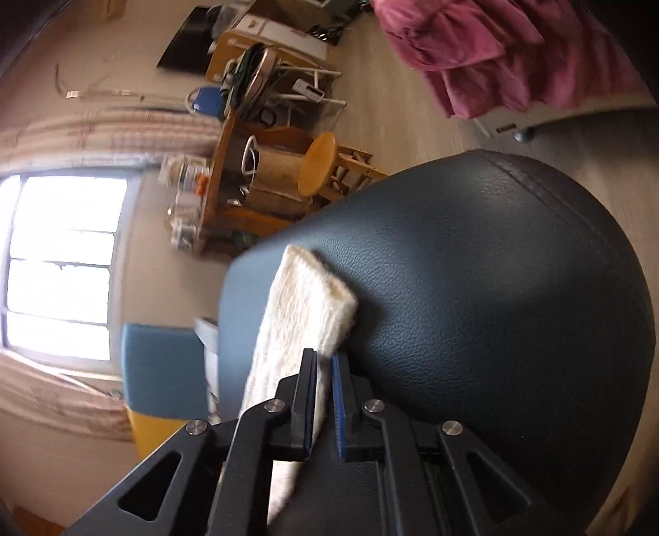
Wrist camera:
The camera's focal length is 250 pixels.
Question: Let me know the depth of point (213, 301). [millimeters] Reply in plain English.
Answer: Its depth is about 1186 mm.

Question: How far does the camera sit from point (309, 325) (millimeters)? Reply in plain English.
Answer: 143 mm or so.

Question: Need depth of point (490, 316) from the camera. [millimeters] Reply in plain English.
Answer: It's 65 mm away.

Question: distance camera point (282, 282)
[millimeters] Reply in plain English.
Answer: Close to 178 mm.

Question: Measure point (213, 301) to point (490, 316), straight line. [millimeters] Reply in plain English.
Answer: Around 1272 mm.

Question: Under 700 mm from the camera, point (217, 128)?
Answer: No

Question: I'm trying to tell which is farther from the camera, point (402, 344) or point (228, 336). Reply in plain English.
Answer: That would be point (228, 336).

